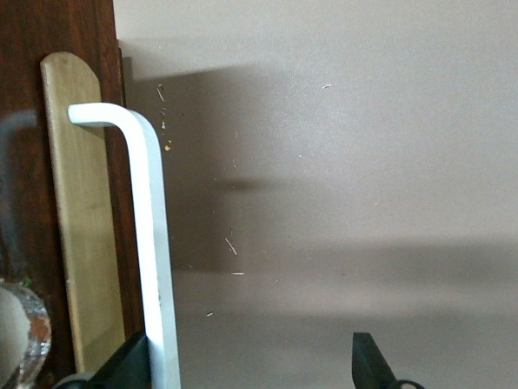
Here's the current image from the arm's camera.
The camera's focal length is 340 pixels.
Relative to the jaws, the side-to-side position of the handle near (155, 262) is 4 centimetres to the left.
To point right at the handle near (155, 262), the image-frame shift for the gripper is up.
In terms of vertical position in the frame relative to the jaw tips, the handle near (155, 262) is further up.
